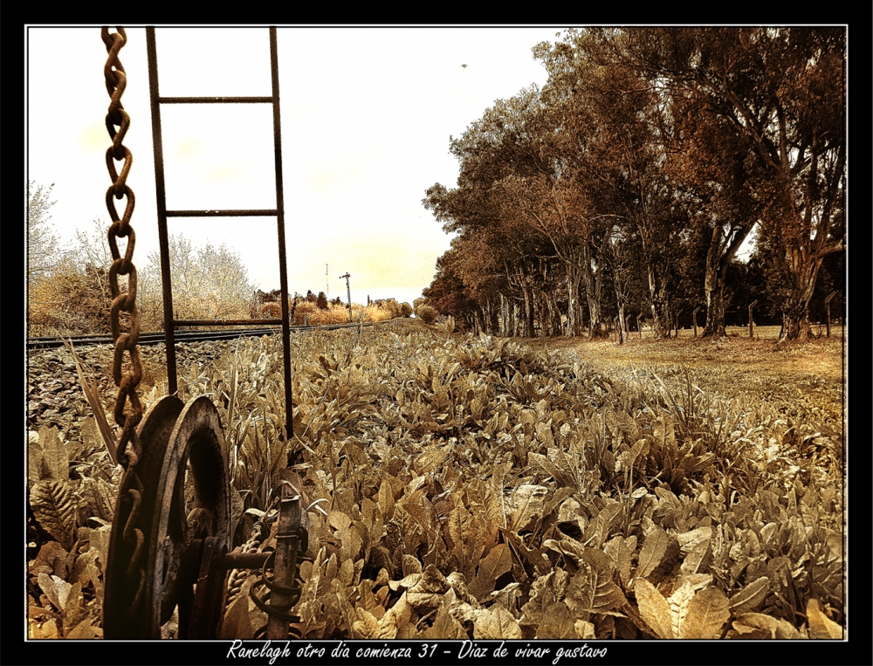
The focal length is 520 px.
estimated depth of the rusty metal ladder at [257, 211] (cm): 148
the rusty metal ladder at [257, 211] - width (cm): 33
